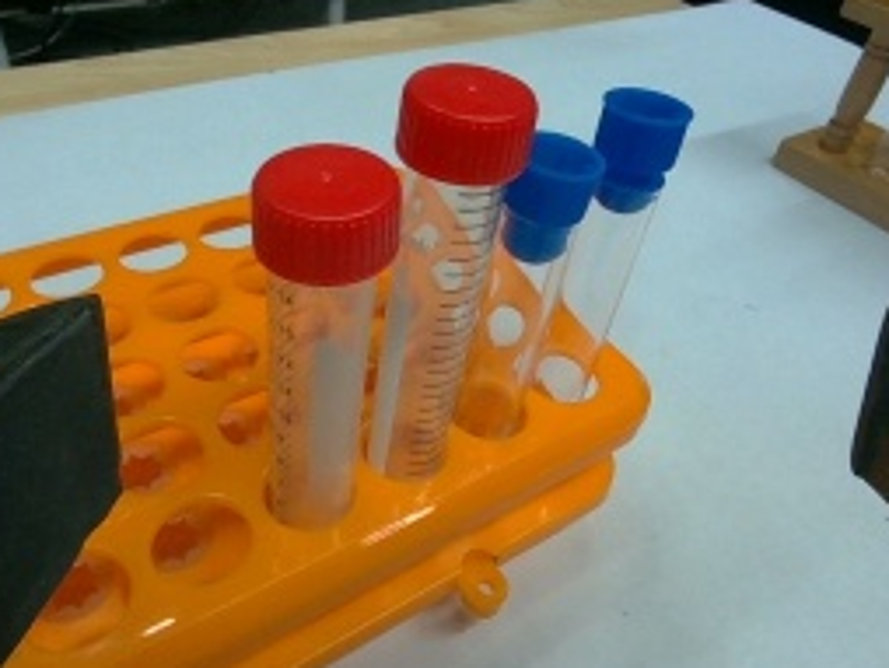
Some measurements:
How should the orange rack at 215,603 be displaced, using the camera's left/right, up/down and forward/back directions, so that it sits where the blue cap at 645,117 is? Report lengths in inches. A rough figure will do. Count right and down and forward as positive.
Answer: [3, -3, 0]
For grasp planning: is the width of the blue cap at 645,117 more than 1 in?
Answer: No.
